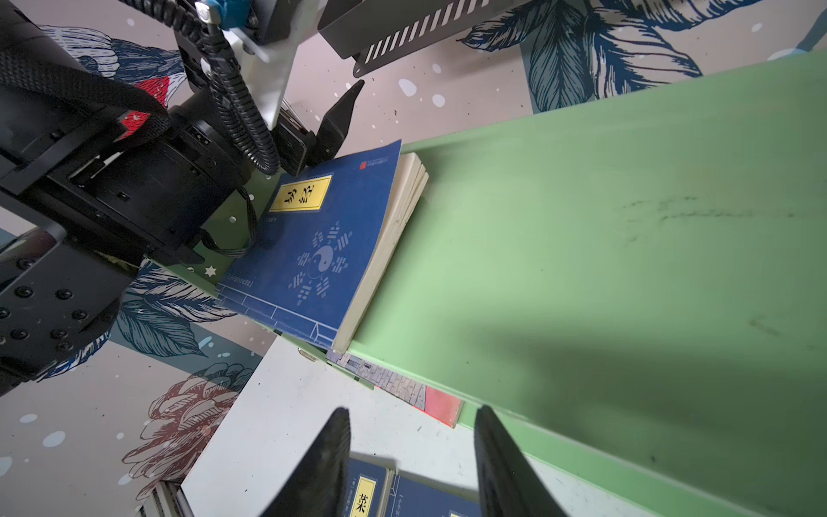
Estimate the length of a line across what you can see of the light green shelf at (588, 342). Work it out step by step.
True span ≈ 24.4 cm
Edge pixels: (588, 103), (588, 480)
Span in pixels = 480 − 103 = 377 px
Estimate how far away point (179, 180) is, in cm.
18.5
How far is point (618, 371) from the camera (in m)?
0.105
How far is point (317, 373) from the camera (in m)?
0.554
